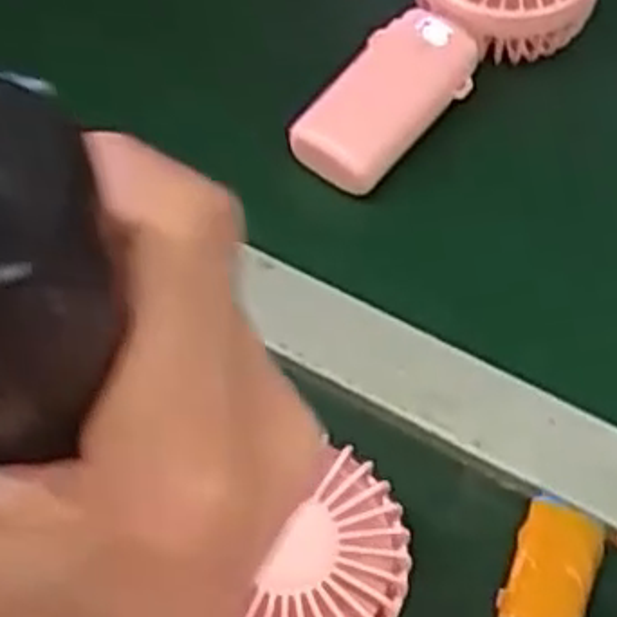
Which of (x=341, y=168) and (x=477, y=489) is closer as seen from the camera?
(x=477, y=489)

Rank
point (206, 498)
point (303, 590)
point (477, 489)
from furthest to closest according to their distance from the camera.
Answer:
point (477, 489) > point (303, 590) > point (206, 498)

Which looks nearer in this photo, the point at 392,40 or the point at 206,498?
the point at 206,498

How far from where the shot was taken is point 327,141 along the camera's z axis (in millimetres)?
511

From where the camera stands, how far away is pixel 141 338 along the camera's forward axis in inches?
6.85

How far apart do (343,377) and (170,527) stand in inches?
11.30

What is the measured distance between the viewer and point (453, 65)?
1.737 ft

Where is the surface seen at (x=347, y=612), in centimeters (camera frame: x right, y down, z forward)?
(1.3, 10.0, 36.2)

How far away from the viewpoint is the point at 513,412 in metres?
0.457

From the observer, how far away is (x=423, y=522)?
0.438 m

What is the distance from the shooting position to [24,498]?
184 millimetres

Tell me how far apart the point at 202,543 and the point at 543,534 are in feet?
0.881

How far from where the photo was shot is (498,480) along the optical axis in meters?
0.438

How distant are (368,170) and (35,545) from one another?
350 mm

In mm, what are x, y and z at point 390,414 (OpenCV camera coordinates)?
(33, 43, 455)

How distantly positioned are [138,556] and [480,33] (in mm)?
421

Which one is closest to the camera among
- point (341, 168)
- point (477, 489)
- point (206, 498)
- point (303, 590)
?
point (206, 498)

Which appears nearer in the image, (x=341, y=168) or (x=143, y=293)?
(x=143, y=293)

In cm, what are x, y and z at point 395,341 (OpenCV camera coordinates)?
(3.6, 1.4, 47.0)

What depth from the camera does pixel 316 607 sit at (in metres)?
0.357

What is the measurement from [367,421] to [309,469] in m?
0.257

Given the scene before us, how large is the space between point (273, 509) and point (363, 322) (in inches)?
11.25

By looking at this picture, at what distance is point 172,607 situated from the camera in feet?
0.617
